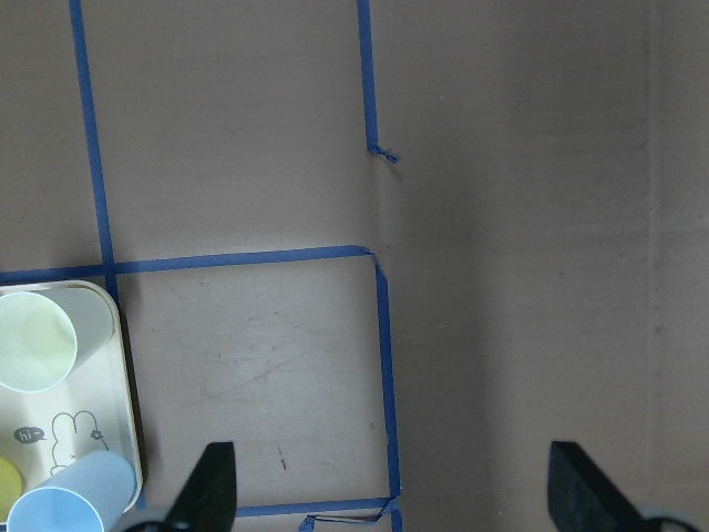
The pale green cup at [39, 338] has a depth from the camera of 46.2 cm.
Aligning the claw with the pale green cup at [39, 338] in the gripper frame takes 30.1 cm left and 4.0 cm down.
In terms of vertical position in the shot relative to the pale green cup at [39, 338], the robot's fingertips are further down.
